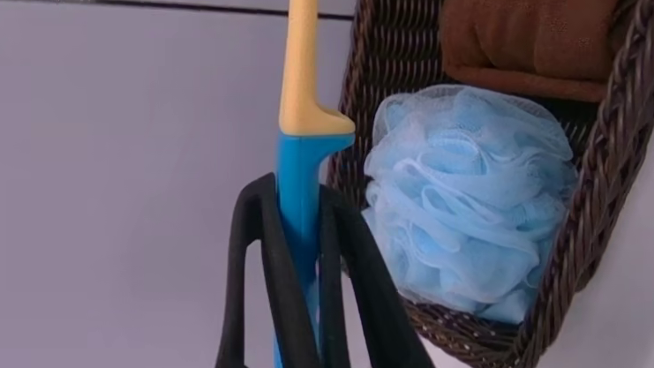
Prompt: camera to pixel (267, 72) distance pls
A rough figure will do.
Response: 39 cm

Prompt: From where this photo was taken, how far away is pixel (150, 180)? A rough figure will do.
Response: 37 cm

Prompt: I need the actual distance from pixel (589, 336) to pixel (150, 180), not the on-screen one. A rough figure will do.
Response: 31 cm

